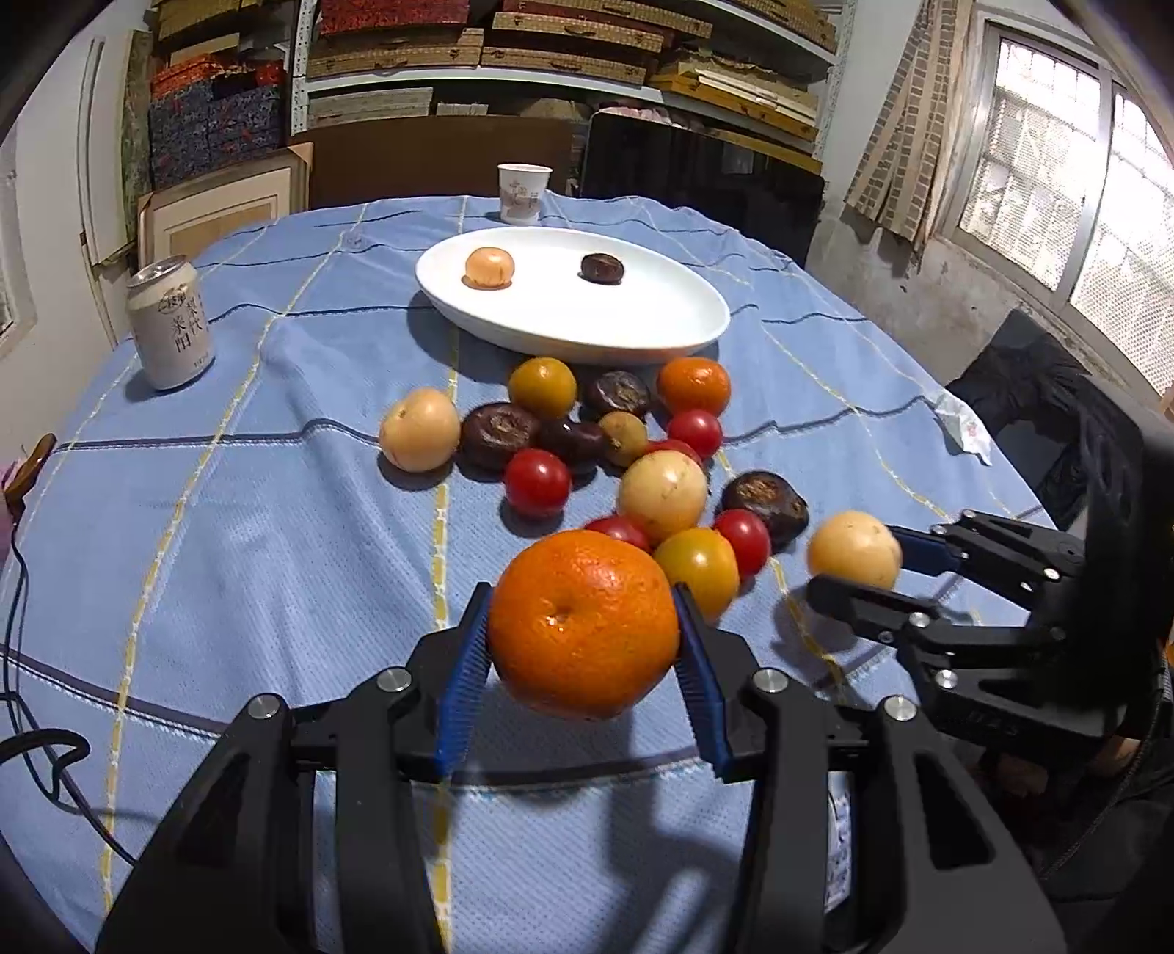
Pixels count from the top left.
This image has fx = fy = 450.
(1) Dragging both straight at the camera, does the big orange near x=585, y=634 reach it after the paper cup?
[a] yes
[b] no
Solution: [b]
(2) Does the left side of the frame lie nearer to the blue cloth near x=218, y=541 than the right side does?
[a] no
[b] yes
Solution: [b]
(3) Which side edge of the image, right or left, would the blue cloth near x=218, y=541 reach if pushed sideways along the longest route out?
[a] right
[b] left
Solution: [a]
